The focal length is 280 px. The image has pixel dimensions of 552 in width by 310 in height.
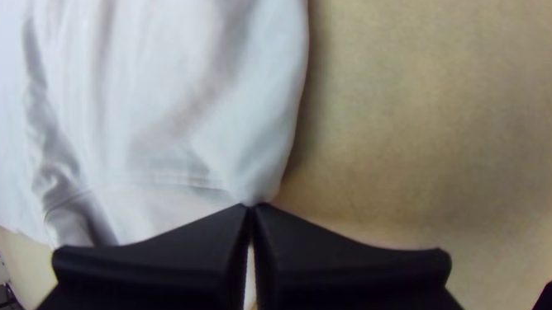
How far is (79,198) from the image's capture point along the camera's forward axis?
0.169 metres

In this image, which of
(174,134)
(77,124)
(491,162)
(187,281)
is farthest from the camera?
(77,124)

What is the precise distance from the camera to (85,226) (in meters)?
0.169

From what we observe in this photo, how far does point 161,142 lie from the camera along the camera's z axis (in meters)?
0.132

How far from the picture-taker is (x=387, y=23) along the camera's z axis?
9.4 cm

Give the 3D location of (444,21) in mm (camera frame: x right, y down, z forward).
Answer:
(67, -50, 87)

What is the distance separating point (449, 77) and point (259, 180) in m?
0.085

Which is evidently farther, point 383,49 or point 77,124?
point 77,124

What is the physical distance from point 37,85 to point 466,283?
1.054 feet

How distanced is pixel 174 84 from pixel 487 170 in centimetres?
14.1

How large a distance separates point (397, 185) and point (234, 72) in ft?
0.261

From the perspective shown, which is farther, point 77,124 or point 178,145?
point 77,124

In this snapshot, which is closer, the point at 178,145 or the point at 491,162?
the point at 491,162

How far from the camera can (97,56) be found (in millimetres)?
147

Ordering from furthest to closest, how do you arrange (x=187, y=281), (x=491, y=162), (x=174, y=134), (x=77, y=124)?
1. (x=77, y=124)
2. (x=174, y=134)
3. (x=491, y=162)
4. (x=187, y=281)

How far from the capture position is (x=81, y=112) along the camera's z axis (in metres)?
0.157

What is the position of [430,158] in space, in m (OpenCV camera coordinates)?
(0.059, 0.002, 0.097)

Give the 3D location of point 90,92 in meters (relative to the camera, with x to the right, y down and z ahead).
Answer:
(-0.119, -0.039, 0.151)

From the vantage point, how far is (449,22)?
0.282 ft

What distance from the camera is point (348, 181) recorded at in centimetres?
10.8

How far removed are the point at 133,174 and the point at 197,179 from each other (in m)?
0.045

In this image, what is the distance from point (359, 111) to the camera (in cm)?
10.3

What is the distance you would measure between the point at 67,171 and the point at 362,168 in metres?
0.196
